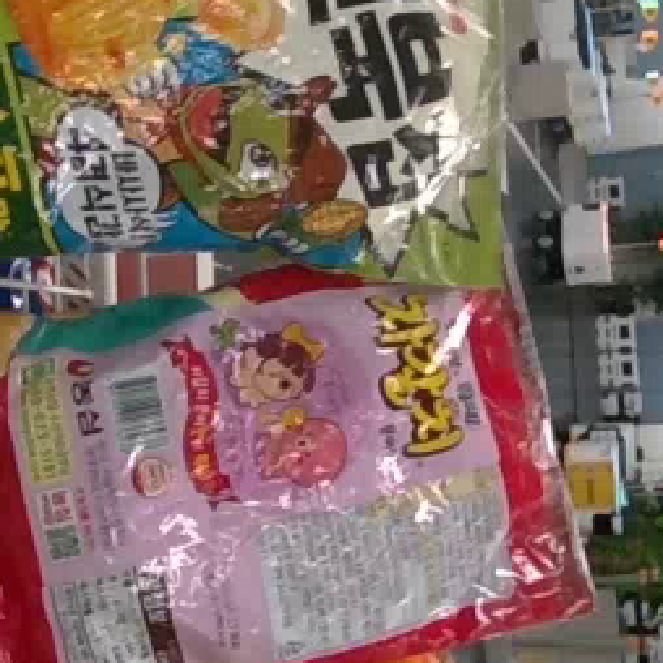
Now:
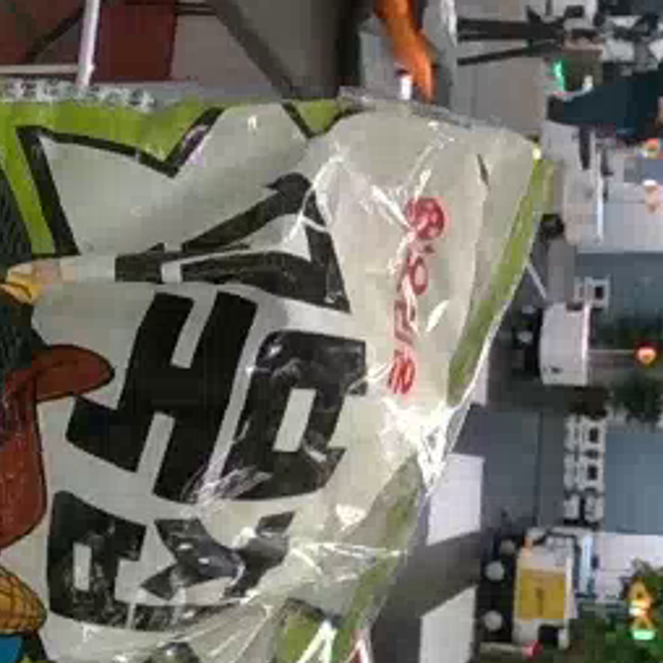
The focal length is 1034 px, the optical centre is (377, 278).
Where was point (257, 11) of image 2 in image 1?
out of view
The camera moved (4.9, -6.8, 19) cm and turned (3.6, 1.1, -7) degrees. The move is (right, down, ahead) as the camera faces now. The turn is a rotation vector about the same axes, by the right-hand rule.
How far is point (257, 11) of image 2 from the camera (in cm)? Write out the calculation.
In image 1: out of view, so can't triangulate
Depth ~ 116.1 cm
